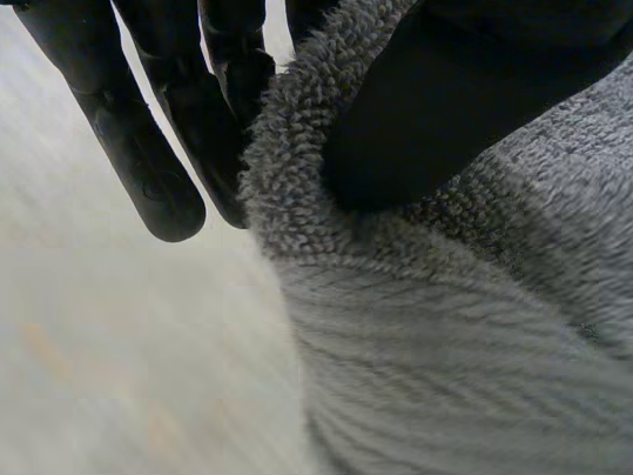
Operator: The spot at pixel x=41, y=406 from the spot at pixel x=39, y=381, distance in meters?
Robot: 0.025 metres
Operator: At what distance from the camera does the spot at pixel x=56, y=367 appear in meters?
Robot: 0.469 metres
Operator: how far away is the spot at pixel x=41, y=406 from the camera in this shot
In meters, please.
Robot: 0.456 metres
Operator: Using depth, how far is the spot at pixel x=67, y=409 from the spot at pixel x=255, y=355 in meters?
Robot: 0.197 metres
